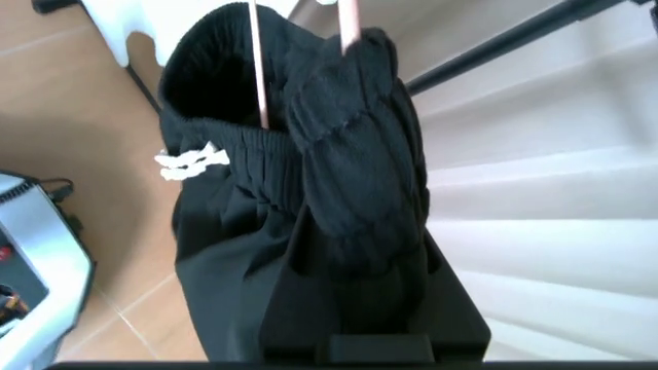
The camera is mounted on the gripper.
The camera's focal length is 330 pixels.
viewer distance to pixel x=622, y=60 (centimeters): 47.1
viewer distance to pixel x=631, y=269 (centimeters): 63.3
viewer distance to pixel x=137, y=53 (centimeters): 115.1
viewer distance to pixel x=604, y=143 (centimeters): 54.2
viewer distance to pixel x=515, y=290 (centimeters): 92.2
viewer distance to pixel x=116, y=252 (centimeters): 105.3
